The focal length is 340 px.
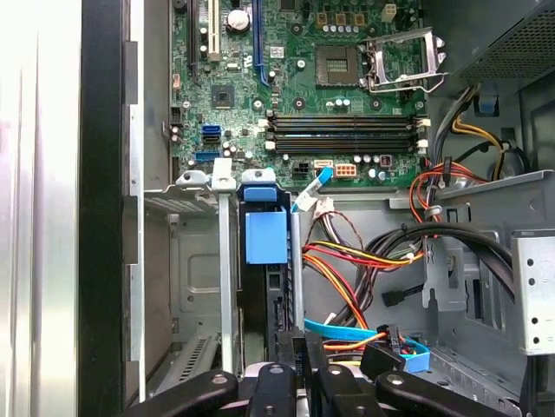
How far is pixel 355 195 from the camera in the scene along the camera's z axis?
0.332m

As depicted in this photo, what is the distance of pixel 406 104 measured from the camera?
0.331 m

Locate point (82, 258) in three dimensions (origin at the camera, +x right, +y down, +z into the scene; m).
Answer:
(-0.087, 0.020, 0.152)

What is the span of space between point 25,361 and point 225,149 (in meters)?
0.266

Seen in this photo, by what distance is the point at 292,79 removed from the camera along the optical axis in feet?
1.070

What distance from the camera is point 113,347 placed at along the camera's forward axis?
150 mm

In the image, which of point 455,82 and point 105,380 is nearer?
point 105,380

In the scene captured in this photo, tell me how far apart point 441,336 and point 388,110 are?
0.718 ft

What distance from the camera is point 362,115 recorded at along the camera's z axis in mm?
323

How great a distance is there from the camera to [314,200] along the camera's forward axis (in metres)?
0.264

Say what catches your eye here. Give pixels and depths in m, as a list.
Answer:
- motherboard [295,96]: 0.325 m
- disk [264,239]: 0.174 m

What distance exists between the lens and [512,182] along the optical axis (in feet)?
0.709

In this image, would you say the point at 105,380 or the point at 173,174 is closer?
the point at 105,380

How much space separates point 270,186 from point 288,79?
0.615 feet

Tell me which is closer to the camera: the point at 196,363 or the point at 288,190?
the point at 196,363

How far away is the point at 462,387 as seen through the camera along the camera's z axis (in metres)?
0.227

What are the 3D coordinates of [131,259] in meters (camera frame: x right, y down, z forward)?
(-0.068, 0.021, 0.159)

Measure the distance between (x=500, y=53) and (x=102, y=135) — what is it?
0.293m
